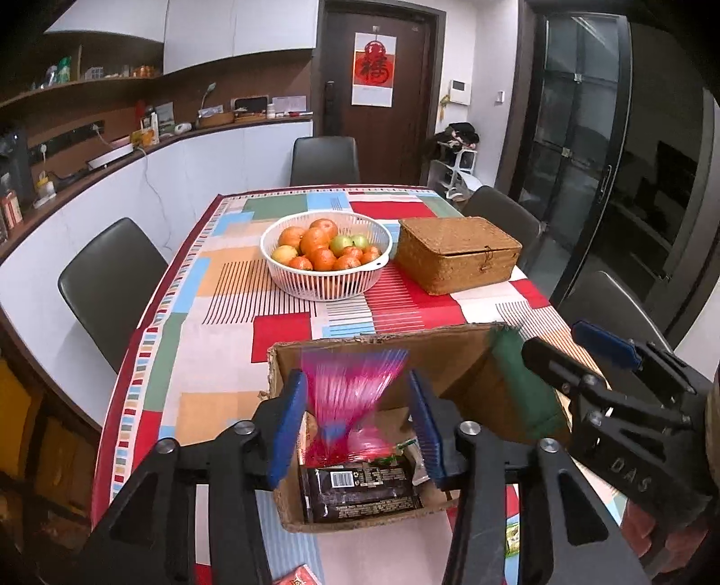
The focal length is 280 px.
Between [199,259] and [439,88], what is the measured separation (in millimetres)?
2163

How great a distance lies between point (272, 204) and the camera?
85.0 centimetres

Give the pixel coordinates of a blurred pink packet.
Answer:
(349, 396)

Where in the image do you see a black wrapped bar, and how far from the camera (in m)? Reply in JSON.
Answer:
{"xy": [358, 488], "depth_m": 0.235}

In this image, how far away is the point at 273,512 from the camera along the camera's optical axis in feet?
0.754

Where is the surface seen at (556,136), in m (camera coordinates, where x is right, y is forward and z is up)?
(1.176, 1.077, 1.000)

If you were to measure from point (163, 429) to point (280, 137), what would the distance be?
1746mm

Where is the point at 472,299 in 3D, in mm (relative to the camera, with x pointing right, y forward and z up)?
(232, 520, 13)

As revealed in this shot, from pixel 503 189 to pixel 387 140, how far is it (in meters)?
1.052

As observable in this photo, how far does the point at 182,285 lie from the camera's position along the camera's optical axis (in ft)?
1.641

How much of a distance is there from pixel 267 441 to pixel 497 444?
0.243 ft

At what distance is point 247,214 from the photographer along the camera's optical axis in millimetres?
786

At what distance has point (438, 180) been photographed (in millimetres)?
2049

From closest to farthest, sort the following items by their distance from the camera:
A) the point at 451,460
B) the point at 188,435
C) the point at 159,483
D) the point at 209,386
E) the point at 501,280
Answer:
1. the point at 159,483
2. the point at 451,460
3. the point at 188,435
4. the point at 209,386
5. the point at 501,280

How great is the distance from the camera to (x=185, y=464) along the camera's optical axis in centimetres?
6.4

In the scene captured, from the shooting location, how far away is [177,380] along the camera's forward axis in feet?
1.118

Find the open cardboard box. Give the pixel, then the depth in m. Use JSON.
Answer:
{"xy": [455, 360], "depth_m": 0.276}

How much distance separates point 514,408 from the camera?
24.3cm

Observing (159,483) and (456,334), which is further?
(456,334)

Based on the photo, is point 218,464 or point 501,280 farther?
point 501,280
